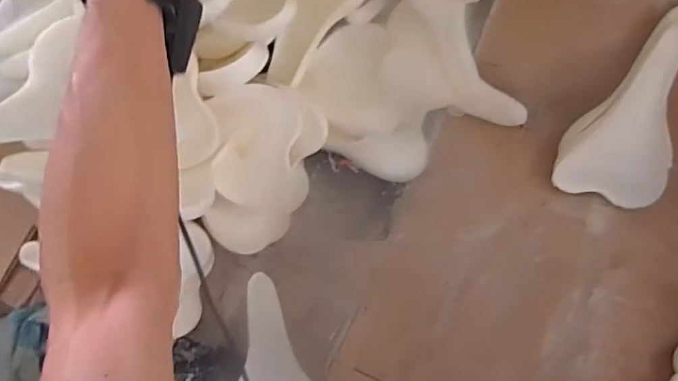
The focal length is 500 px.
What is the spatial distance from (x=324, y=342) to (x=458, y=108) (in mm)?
409

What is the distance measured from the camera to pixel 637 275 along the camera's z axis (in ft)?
2.289

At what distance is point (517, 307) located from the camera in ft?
2.302

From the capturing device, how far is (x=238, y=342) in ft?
2.421

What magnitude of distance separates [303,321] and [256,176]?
0.737ft

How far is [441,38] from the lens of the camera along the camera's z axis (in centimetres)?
71.0

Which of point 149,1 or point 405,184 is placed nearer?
point 149,1

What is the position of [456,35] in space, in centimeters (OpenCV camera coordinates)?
(17.1, -22.2, 71.5)

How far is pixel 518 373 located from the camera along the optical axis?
2.196 feet

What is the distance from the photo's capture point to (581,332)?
68.0 centimetres

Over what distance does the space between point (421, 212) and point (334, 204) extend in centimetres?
13.6

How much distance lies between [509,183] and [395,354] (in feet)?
1.042

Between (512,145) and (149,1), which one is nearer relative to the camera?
(149,1)

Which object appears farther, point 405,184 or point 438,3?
point 405,184

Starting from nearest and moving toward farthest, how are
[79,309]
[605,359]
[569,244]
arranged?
1. [79,309]
2. [605,359]
3. [569,244]

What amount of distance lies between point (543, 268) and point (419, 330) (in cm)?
21.1

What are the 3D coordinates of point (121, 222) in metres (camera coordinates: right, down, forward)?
(-0.128, 0.020, 0.319)

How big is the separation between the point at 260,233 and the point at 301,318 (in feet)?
0.466

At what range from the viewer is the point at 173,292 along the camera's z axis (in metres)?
0.328

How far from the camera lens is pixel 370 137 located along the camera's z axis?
0.754 m

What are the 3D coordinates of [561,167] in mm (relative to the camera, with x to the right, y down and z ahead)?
(334, -35, 716)

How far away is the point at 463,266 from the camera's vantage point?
730 millimetres

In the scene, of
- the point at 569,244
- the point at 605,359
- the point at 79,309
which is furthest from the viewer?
the point at 569,244
